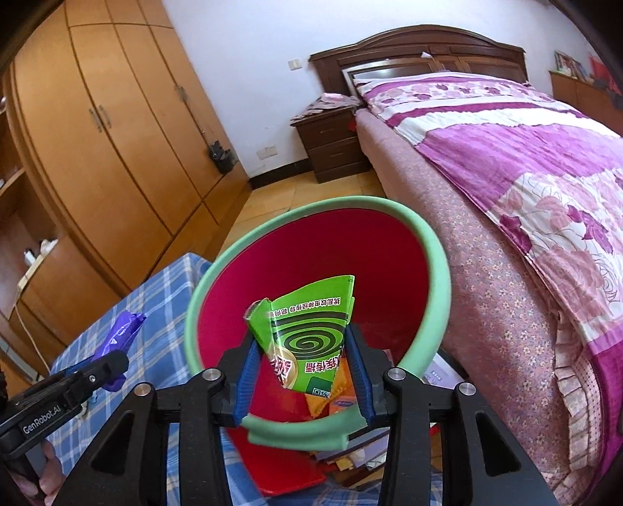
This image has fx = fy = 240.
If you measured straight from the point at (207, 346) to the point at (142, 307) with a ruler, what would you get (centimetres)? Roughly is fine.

approximately 21 cm

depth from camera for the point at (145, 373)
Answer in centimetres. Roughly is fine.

approximately 22 cm

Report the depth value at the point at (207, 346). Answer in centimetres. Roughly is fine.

approximately 22 cm

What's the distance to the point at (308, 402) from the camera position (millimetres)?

approximately 309 mm

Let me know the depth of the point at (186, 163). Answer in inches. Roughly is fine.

approximately 50 in

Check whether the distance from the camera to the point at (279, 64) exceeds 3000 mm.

no

